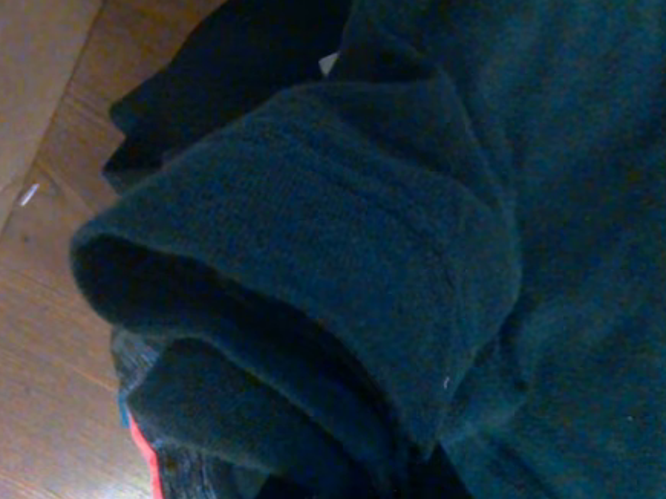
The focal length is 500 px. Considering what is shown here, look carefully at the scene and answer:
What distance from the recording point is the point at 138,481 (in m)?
0.342

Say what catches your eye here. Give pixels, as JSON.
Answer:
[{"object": "red band", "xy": [156, 482]}, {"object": "black garment", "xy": [492, 238]}]

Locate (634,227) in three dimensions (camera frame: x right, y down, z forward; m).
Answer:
(0.155, -0.011, 0.244)

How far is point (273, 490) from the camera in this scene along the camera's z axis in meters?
0.063

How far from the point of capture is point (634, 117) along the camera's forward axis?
244mm

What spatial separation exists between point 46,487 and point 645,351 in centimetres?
38.8

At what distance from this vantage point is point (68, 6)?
1.080 feet

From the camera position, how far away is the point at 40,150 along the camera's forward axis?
1.162 feet

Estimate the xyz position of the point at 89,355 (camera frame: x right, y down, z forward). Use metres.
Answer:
(-0.165, 0.073, 0.349)

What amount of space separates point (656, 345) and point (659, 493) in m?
0.076

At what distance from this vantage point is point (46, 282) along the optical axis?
352mm

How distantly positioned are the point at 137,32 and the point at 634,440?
389mm

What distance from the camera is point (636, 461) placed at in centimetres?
23.9

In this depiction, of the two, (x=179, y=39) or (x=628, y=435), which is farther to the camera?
(x=179, y=39)

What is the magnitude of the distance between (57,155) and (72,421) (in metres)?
0.182

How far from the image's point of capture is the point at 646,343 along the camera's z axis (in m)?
0.242

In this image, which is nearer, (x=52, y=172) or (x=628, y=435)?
(x=628, y=435)
